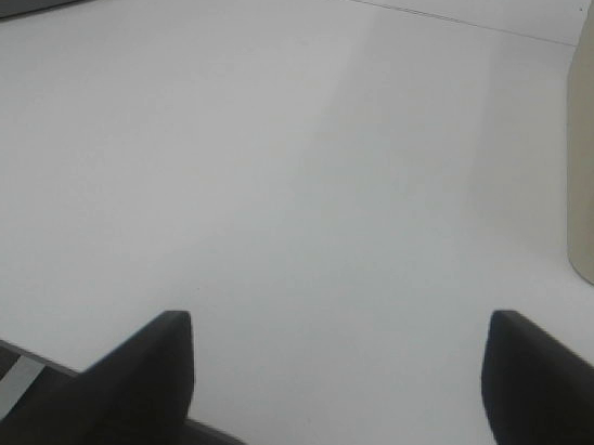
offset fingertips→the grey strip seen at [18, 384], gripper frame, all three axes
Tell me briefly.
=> Approximately 20.5 cm left, 16.3 cm down and 19.6 cm forward.
